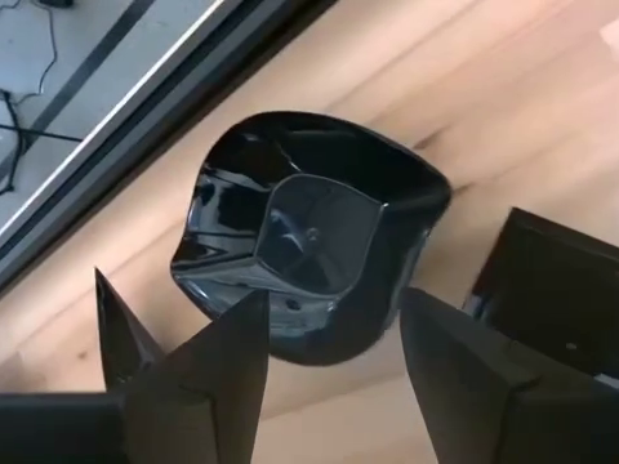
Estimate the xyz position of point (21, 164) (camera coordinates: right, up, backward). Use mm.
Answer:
(-1236, 290, -1754)

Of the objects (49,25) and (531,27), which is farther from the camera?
(49,25)

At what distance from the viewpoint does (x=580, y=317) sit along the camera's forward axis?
119 mm

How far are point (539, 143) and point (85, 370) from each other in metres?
0.251

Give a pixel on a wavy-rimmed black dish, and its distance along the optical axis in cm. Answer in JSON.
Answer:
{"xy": [308, 239], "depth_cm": 13.2}

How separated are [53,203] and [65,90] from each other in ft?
5.515

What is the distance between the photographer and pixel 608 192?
11.9 centimetres

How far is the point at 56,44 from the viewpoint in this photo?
1600 mm

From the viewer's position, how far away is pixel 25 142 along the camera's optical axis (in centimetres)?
173.1

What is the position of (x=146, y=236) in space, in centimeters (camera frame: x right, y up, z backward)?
(-8.2, -0.2, -20.7)

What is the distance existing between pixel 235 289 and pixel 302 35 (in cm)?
9.9

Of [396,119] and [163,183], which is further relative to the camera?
[163,183]

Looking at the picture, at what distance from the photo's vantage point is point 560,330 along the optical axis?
121 millimetres

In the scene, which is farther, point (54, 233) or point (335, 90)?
point (54, 233)

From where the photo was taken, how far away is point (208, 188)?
0.489 feet

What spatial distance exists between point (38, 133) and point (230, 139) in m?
1.919

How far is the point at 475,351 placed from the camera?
0.240ft

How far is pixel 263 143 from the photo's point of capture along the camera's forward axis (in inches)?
5.37
